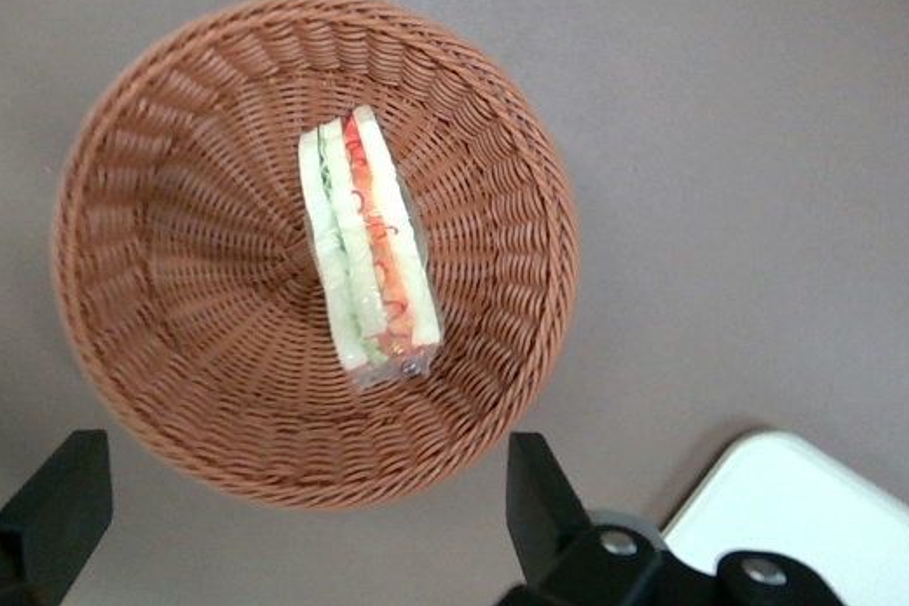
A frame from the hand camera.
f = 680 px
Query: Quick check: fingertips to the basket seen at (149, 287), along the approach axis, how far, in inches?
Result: Approx. 10 in.
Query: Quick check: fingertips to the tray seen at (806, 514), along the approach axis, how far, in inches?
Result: Approx. 10 in.
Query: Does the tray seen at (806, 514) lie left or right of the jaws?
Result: Right, that's it.
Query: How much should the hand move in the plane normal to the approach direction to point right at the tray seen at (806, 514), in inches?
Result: To line the gripper up with the tray seen at (806, 514) in its own frame, it should move 12 in right and 7 in down.
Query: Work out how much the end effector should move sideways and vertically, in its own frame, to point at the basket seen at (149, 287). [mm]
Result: The gripper should go 122 mm left and 30 mm down.
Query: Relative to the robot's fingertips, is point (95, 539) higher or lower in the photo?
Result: Point (95, 539) is lower in the photo.
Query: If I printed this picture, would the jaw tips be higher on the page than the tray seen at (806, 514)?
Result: Yes.
